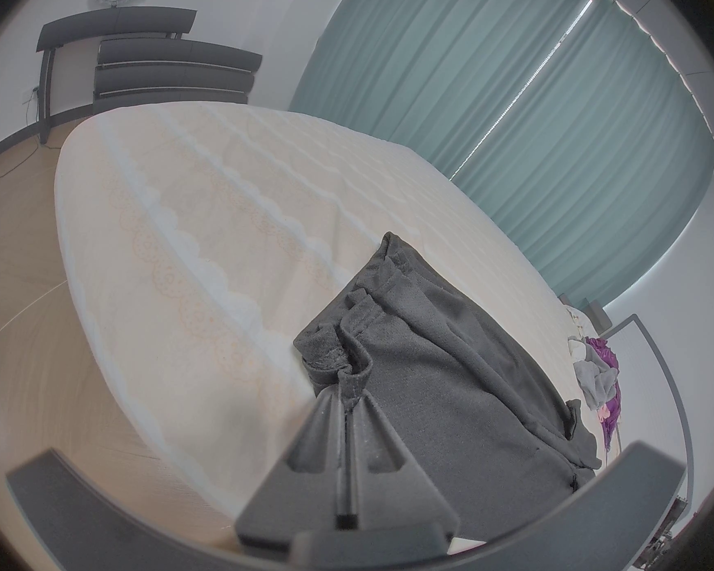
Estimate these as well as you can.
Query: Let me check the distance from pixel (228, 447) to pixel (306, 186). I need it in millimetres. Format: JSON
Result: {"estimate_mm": 228}
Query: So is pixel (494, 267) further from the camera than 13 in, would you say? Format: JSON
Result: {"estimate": true}
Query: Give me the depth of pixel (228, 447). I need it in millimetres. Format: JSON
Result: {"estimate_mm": 66}
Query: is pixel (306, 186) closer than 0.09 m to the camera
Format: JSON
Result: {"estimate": false}
